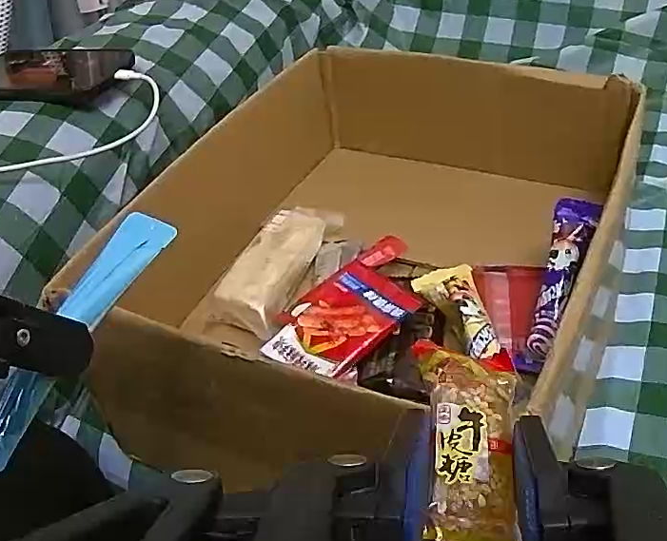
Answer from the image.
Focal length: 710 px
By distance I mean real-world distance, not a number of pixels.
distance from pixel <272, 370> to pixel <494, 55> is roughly 0.596 m
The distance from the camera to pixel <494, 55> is 0.790 m.
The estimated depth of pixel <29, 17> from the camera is 0.981 m.
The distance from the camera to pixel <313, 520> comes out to 0.082 m.
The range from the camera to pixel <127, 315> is 0.359 m.
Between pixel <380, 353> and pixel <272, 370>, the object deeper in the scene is pixel <380, 353>.
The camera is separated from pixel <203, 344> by 0.335 m.
